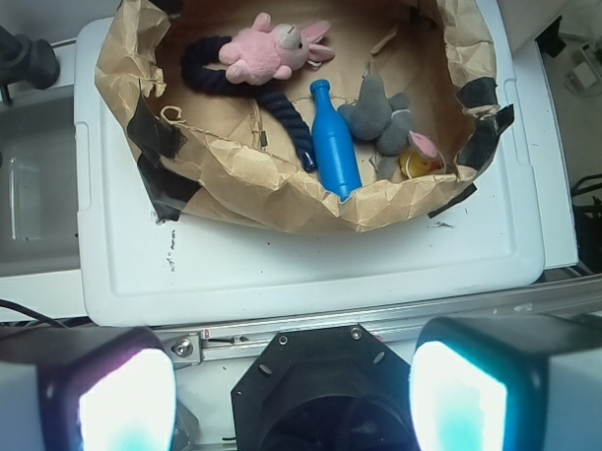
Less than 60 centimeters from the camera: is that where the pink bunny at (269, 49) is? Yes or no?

Yes

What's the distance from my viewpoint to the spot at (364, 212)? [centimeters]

19.3 centimeters

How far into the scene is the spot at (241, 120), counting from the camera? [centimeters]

28.6 centimeters

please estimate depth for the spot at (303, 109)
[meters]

0.285 meters

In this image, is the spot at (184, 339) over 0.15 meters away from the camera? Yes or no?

Yes

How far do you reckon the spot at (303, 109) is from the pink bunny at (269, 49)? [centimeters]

5.6 centimeters

